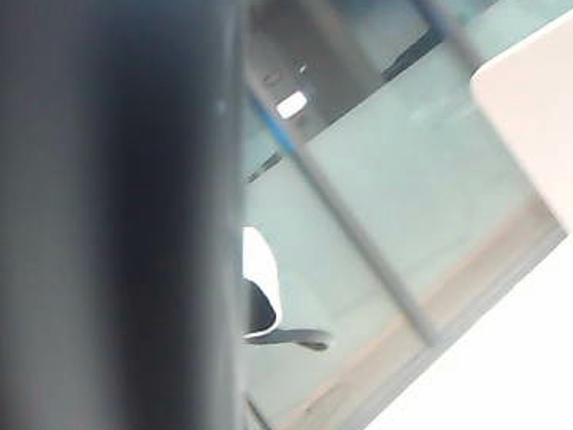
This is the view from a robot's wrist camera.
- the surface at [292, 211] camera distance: 115 inches
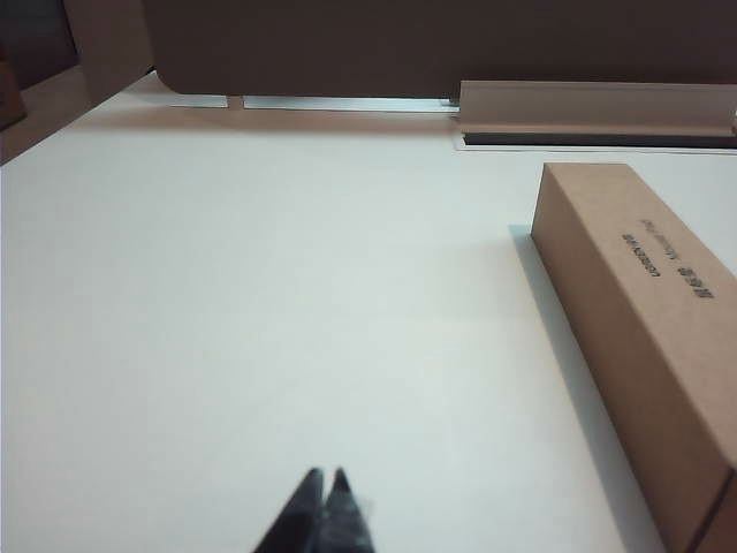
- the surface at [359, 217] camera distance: 19 inches
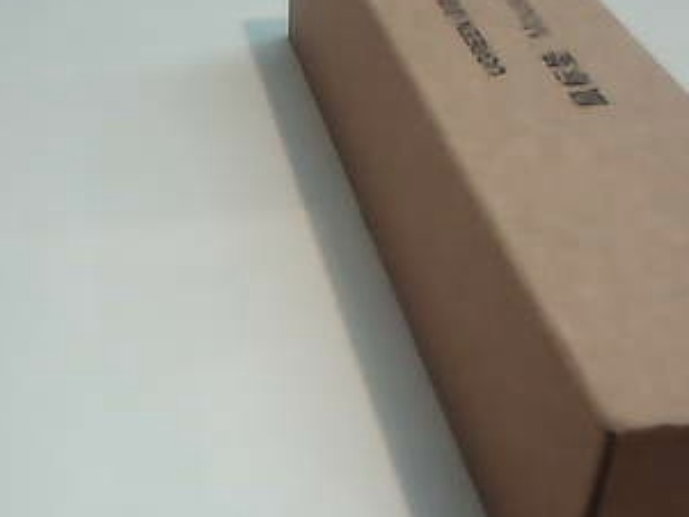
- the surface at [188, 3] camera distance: 18 inches
